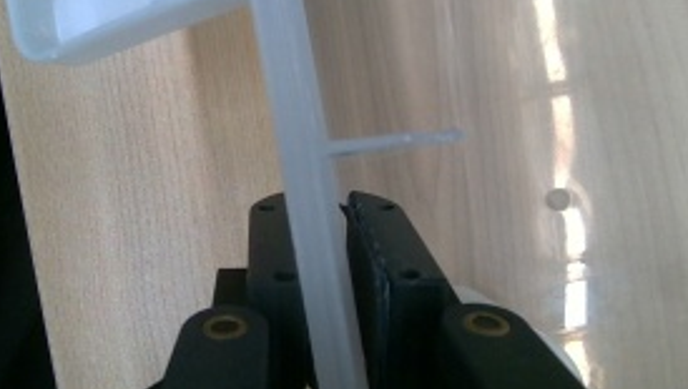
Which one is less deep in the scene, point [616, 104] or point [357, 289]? point [357, 289]
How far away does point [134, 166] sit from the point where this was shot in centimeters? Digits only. 15.7
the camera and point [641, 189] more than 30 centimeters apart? no
